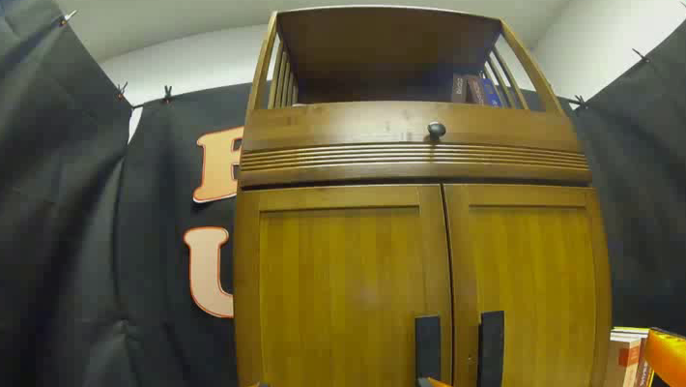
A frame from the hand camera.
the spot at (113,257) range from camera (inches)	31.0
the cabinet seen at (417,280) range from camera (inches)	14.2
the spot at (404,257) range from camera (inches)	14.6
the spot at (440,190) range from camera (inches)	15.8
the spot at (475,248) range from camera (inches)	14.6
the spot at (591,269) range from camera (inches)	12.8
